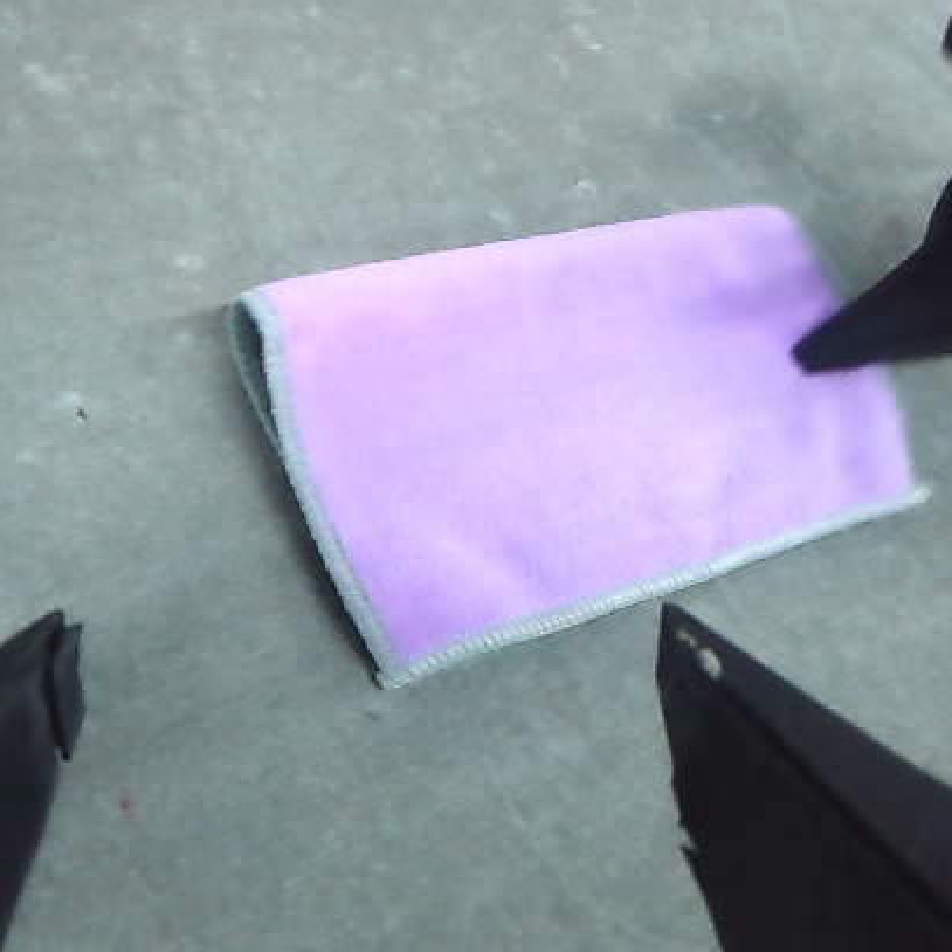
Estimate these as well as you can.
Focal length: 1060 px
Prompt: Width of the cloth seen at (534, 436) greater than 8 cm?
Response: yep

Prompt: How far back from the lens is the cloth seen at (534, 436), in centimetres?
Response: That's 35.2 cm.

